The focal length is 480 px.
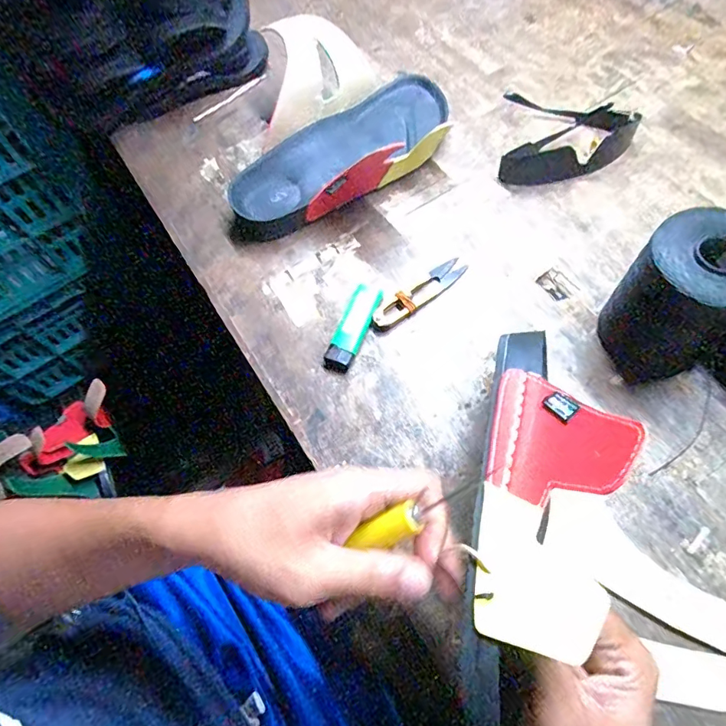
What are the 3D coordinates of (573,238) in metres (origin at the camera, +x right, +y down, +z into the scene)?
(0.191, -0.113, 0.438)

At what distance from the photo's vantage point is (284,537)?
239 millimetres

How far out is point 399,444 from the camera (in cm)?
36.5

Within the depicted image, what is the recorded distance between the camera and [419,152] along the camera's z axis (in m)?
0.457

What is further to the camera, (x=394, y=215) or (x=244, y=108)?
(x=244, y=108)

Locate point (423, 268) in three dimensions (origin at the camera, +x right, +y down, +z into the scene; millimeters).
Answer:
(55, -85, 435)

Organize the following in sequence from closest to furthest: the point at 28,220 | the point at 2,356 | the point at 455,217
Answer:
the point at 455,217 → the point at 28,220 → the point at 2,356

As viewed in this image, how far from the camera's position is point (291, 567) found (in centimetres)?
23.3

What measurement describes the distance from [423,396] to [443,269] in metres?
0.124

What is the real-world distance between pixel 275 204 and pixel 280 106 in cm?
9.1

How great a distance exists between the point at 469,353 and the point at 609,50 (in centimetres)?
42.0

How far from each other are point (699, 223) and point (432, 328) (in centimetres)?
19.7

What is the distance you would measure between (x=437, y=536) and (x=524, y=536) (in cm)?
4.3

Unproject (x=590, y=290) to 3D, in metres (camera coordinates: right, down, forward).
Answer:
(0.196, -0.062, 0.416)

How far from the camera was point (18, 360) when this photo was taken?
0.760 metres

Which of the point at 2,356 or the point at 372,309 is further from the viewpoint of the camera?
the point at 2,356

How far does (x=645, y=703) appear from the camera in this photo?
8.85 inches

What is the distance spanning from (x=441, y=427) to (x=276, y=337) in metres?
0.160

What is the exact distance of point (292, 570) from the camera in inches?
9.18

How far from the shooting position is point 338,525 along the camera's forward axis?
246mm

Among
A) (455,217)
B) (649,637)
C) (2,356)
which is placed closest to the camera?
(649,637)

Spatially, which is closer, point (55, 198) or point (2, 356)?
point (55, 198)

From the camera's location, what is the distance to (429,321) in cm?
41.4
